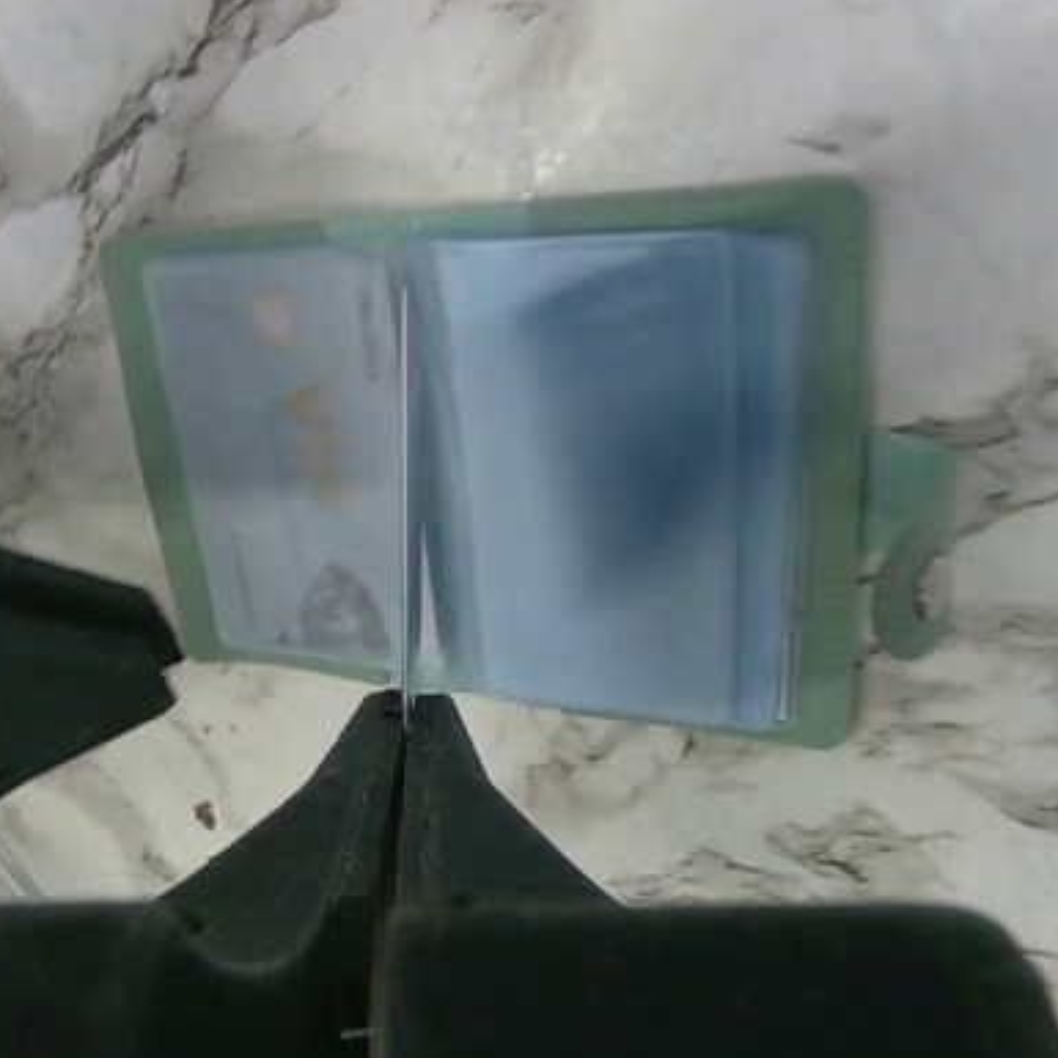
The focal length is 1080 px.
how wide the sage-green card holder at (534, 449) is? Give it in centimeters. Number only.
10.5
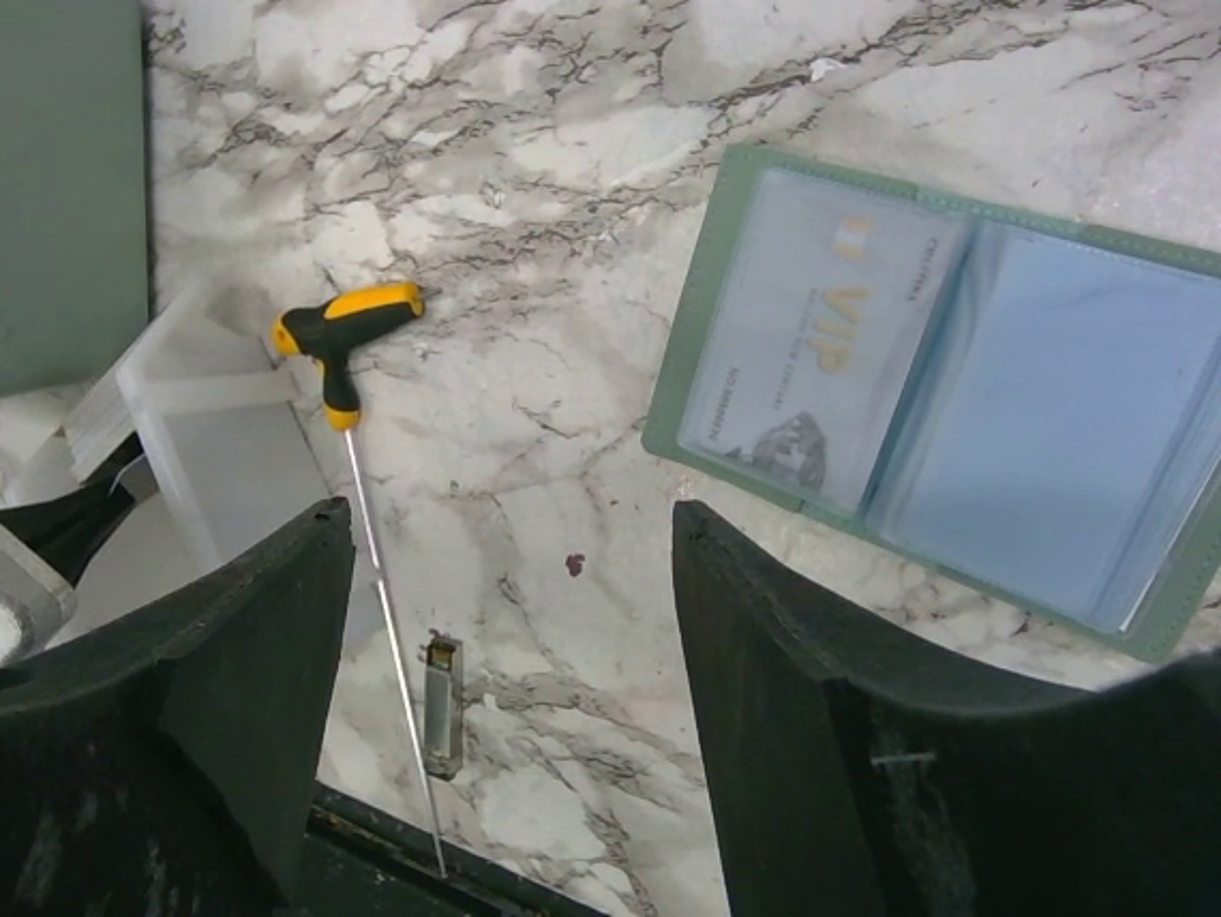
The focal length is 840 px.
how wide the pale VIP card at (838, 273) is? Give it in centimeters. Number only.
5.9
